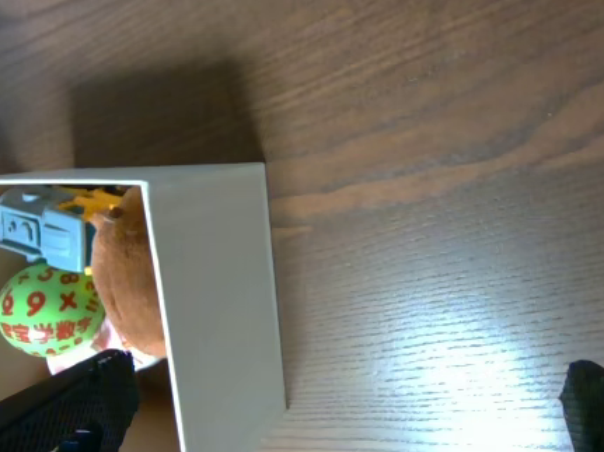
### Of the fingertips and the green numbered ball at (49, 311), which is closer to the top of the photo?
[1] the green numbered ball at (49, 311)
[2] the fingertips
1

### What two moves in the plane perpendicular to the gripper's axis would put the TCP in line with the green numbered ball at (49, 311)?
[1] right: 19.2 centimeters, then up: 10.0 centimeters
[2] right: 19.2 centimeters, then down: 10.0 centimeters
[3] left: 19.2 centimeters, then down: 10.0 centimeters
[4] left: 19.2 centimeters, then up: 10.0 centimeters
3

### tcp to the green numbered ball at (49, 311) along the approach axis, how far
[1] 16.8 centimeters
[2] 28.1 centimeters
1

